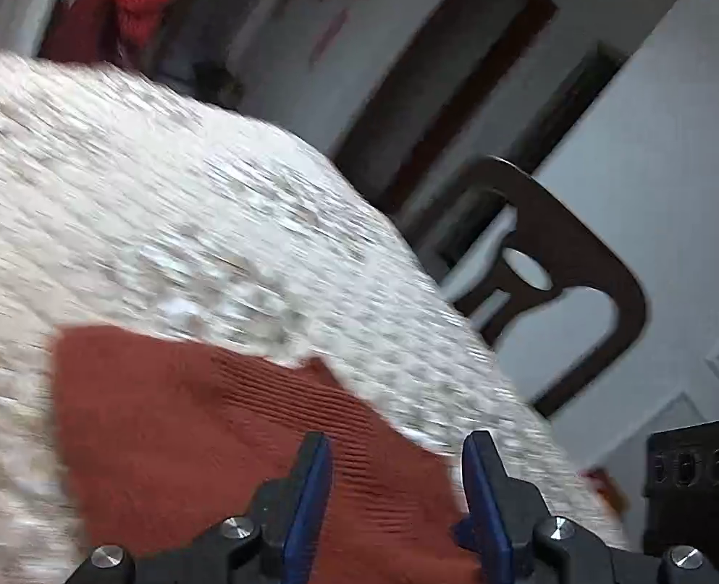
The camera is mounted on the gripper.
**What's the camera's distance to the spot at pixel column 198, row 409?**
Approximately 20.0 cm

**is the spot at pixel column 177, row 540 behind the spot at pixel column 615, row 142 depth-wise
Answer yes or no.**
No

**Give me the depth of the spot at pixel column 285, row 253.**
Approximately 41.6 cm

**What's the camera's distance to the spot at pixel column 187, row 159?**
Approximately 45.1 cm

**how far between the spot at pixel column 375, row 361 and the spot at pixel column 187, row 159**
Approximately 30.0 cm

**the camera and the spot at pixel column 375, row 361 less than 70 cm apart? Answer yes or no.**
Yes

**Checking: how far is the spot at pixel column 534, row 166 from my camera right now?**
Approximately 263.1 cm

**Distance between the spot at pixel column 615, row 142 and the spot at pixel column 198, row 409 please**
Approximately 154.5 cm

